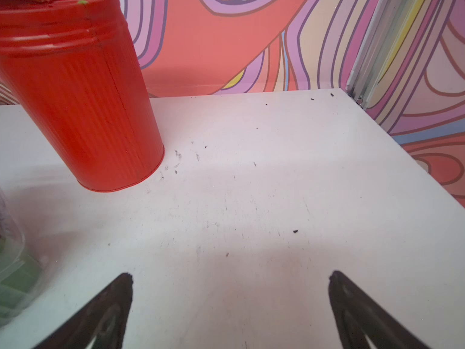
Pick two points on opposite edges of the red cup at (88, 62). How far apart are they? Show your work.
Real size ~ 10.5 cm
Opposite edges: (26, 110), (129, 32)
Size in the image = sqrt((129 - 26)**2 + (110 - 32)**2) = 129 px
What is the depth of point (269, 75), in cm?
40.4
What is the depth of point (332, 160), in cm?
25.7
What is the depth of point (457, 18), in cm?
25.5
